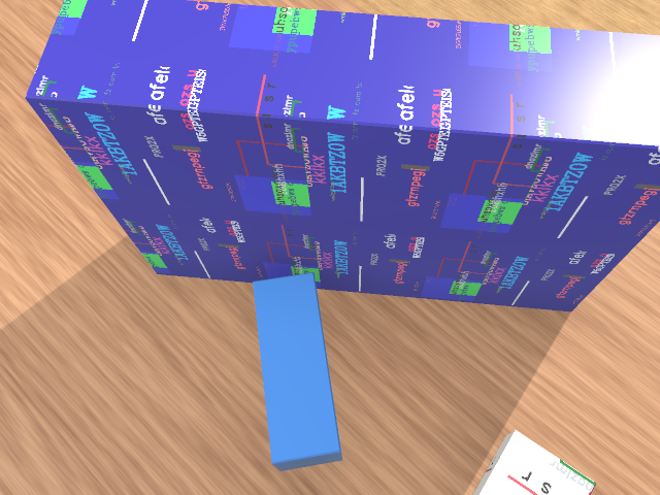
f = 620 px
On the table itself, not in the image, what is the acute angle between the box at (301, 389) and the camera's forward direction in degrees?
4
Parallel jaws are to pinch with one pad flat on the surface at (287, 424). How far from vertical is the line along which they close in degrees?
0
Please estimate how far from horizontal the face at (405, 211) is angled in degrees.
90
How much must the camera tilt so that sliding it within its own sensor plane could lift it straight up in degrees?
65
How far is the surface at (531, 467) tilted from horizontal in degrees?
0
